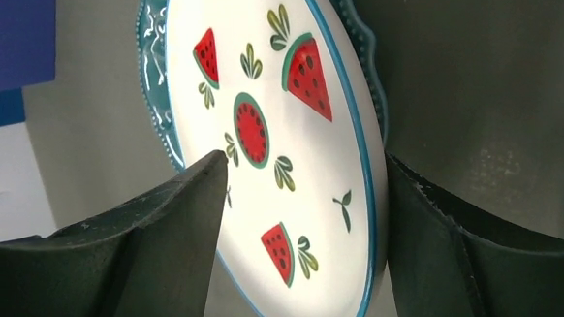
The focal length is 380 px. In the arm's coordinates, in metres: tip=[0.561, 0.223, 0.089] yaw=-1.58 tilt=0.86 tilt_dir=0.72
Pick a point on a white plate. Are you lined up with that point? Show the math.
White plate: pixel (248, 30)
Spot straight below the gripper: (317, 150)
Offset right in the picture ~ -0.047 m
Offset up in the picture ~ 0.046 m
Picture right, in the arm's axes = (cos(yaw), sin(yaw)) = (cos(-1.58), sin(-1.58)) = (-0.009, -1.000)
Picture up, in the arm's axes = (-sin(yaw), cos(yaw)) = (1.000, -0.009)
Move = offset right * picture right + offset up * picture up = -0.047 * (-0.009, -1.000) + 0.046 * (1.000, -0.009) = (0.046, 0.047) m
Target = tip + move = (0.561, 0.223) + (0.046, 0.047) = (0.607, 0.270) m
Length of the move = sqrt(0.046**2 + 0.047**2) = 0.066 m
Lined up (within 0.02 m)? 0.066 >= 0.02, so no
